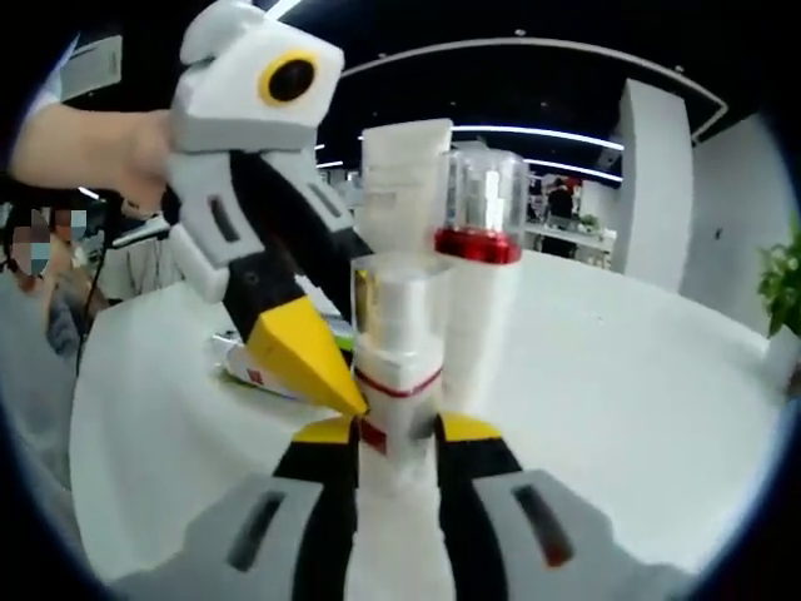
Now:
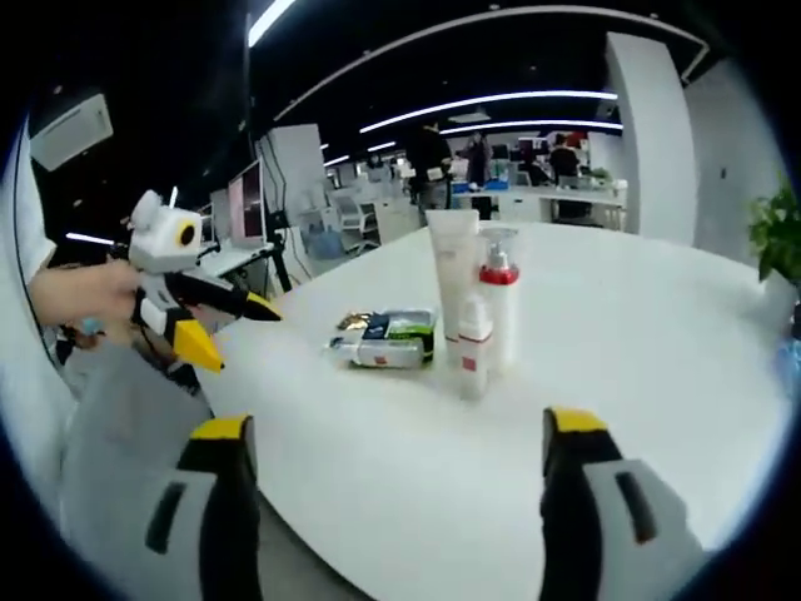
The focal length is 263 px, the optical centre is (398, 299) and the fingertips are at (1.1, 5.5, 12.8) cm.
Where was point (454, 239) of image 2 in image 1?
[402, 173]
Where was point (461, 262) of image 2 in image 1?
[405, 211]
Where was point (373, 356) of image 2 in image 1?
[246, 366]
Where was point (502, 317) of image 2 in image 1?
[472, 325]
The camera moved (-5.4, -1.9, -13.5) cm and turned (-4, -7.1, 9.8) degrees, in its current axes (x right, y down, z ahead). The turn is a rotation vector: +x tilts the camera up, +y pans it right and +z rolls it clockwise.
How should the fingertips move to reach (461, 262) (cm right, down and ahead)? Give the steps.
In image 1: (405, 211)
Lens distortion: small
With the camera's turn undone = (405, 211) rotated by (4, 7.1, -9.8) degrees = (421, 187)
Parallax in y = 187 − 262 = -75 px
Pixels from centre = 187 − 299 = -112 px
Depth = (focal length × move down − pixels from centre × move ahead) / parallax = (263 × (-1.9) − (-112) × (-13.5)) / (-75) = (-499.7 − 1512) / (-75) = -2011.7 / (-75) = 26.8 cm
Right of the camera ≈ 6.6 cm
Down from the camera ≈ -3.8 cm
From the fingertips = (right, down, depth) − fingertips = (6.6, -3.8, 26.8) − (1.1, 5.5, 12.8) = (5.5, -9.3, 14.0) cm
Between the fingers? no
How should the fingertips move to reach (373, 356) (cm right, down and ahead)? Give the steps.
In image 1: (246, 366)
Lens distortion: too large to triangulate
Depth ≈ 33.2 cm
Right of the camera ≈ -3.1 cm
Down from the camera ≈ 7.4 cm
From the fingertips = (right, down, depth) − fingertips = (-3.1, 7.4, 33.2) − (1.1, 5.5, 12.8) = (-4.2, 1.9, 20.4) cm
Between the fingers? no
